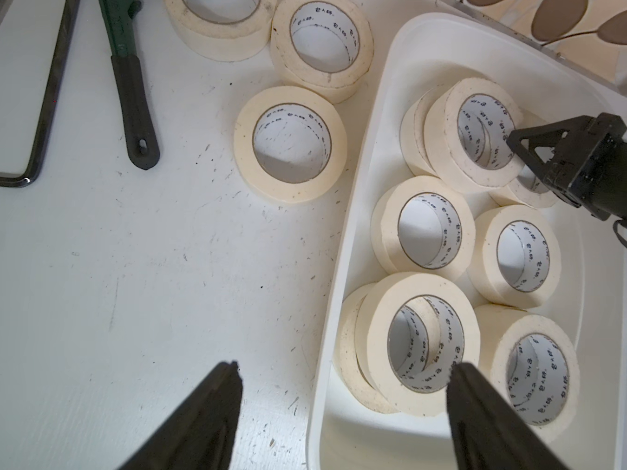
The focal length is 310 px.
Moving forward 70 centimeters, would the gripper's fingertips stop short of the cream masking-tape roll at (209, 30)?

no

Measured against the black handle at (144, 153), does the hex key at (20, 181) sit left or right in the frame?

left

gripper stays still: does the cream masking-tape roll at (209, 30) need to go right to line up with it?

yes

To land on the black handle at (144, 153), should the cream masking-tape roll at (209, 30) move up or down on screen?

down

I need the image direction: is the hex key at (20, 181) up or down from the cream masking-tape roll at (209, 30) in this shot?

down

